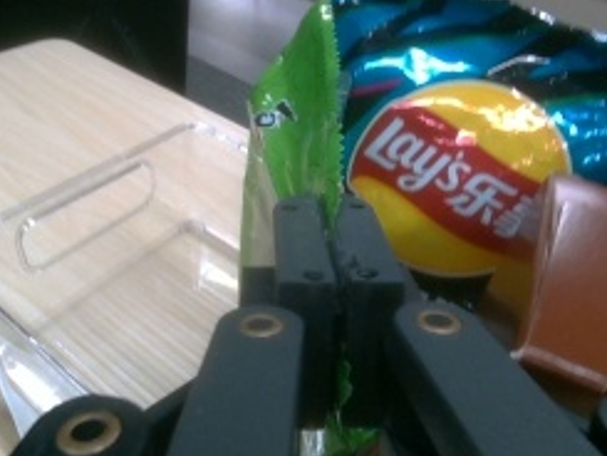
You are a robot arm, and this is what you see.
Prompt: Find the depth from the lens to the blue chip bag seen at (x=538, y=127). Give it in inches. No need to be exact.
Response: 6 inches.

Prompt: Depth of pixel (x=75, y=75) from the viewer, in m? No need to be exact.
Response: It's about 0.48 metres away.

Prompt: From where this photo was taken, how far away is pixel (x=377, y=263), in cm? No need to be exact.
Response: 8 centimetres.

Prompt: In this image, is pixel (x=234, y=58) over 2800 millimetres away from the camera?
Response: No

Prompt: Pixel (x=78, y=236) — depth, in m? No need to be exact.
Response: It's about 0.33 metres away.

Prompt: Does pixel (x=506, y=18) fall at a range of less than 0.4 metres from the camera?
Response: Yes

